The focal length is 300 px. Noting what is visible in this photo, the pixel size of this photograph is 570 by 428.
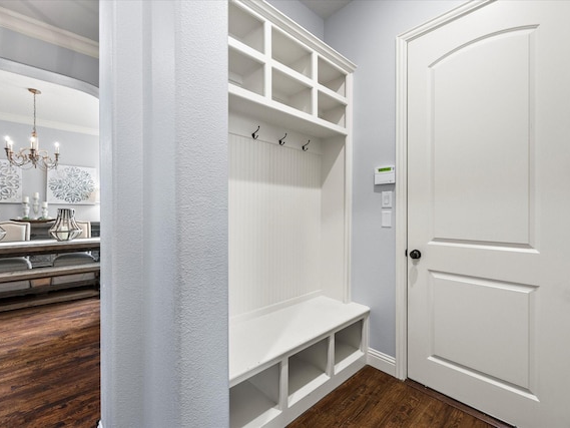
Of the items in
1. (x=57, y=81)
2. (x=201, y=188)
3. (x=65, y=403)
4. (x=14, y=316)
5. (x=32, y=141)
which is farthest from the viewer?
(x=32, y=141)

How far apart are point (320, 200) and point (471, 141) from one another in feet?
3.65

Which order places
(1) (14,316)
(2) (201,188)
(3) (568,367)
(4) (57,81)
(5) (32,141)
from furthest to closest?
(5) (32,141)
(1) (14,316)
(4) (57,81)
(3) (568,367)
(2) (201,188)

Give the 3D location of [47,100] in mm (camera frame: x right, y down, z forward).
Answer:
(-3535, -1686, 4427)

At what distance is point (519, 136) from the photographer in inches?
60.5

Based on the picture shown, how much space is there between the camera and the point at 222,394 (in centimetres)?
120

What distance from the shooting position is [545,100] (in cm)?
146

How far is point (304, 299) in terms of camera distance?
2296 mm

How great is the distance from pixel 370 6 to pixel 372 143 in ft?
3.20

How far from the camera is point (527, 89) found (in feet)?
4.96

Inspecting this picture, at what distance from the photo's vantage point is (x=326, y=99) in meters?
2.18

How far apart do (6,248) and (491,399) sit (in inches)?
170

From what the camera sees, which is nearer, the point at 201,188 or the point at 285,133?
the point at 201,188

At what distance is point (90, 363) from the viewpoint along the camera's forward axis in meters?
2.25

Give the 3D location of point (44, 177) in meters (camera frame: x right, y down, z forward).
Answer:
(-4.33, -0.65, 5.35)

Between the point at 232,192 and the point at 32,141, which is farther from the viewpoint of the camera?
the point at 32,141

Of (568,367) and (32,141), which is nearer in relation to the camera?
(568,367)

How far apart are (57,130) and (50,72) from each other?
3685 millimetres

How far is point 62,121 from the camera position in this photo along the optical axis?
17.5ft

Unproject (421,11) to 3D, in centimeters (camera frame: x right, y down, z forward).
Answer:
(86, -127, 189)

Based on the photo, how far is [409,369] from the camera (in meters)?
1.96

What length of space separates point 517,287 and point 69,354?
313cm

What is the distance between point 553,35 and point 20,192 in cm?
691
